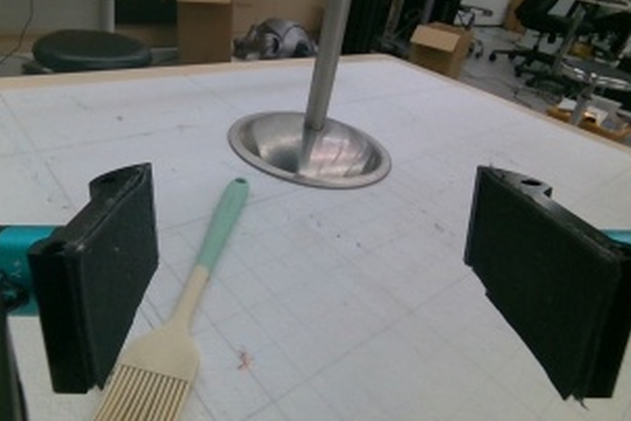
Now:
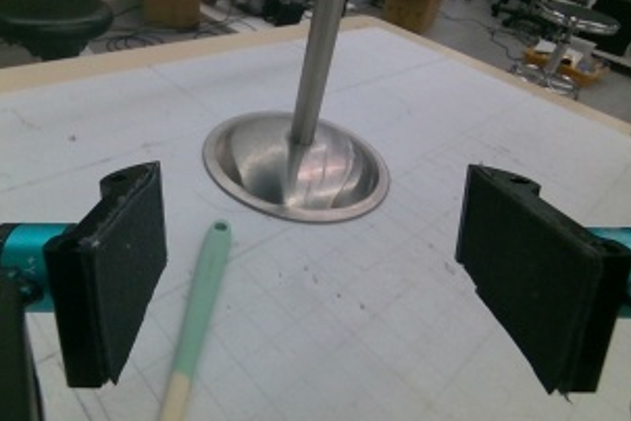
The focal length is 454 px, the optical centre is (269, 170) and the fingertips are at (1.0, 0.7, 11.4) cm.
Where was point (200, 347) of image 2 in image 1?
[219, 255]
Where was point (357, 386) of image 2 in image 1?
[347, 293]
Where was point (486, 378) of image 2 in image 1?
[463, 300]
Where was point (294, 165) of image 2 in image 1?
[308, 146]
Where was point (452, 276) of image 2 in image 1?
[441, 233]
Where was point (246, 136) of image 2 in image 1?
[266, 124]
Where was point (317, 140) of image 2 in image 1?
[330, 130]
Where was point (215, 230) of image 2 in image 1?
[236, 182]
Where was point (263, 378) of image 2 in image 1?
[269, 280]
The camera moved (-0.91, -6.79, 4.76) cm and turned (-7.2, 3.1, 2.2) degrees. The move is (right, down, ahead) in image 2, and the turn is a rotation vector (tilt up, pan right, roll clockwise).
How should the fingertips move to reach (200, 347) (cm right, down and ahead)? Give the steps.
In image 1: (219, 255)
Lens distortion: small
Corrected for the turn = (219, 255) rotated by (7.2, -3.1, -2.2) degrees = (197, 200)
Disparity in y = 200 - 347 = -147 px
Pixels from centre = 200 - 170 = 30 px
Depth = (focal length · move down - pixels from centre · move ahead) / disparity = (454 · (-6.79) - 30 · 4.76) / (-147) = (-3082.66 - 142.8) / (-147) = -3225.46 / (-147) = 21.9 cm
Right of the camera = (x - centre x) · depth / focal length = (200 - 269) · 21.9 / 454 = -3.3 cm
Down from the camera = (y - centre y) · depth / focal length = (347 - 170) · 21.9 / 454 = 8.5 cm
From the fingertips = (right, down, depth) - fingertips = (-3.3, 8.5, 21.9) - (1.0, 0.7, 11.4) = (-4.3, 7.8, 10.5) cm
If I closed now, would that point be between the fingertips? no
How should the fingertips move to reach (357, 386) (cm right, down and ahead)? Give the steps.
In image 1: (347, 293)
Lens distortion: small
Corrected for the turn = (347, 293) rotated by (7.2, -3.1, -2.2) degrees = (324, 230)
Disparity in y = 230 - 386 = -156 px
Pixels from centre = 230 - 170 = 60 px
Depth = (focal length · move down - pixels from centre · move ahead) / disparity = (454 · (-6.79) - 60 · 4.76) / (-156) = (-3082.66 - 285.6) / (-156) = -3368.26 / (-156) = 21.6 cm
Right of the camera = (x - centre x) · depth / focal length = (357 - 269) · 21.6 / 454 = 4.2 cm
Down from the camera = (y - centre y) · depth / focal length = (386 - 170) · 21.6 / 454 = 10.3 cm
From the fingertips = (right, down, depth) - fingertips = (4.2, 10.3, 21.6) - (1.0, 0.7, 11.4) = (3.2, 9.6, 10.2) cm
If I closed now, would that point be between the fingertips? no
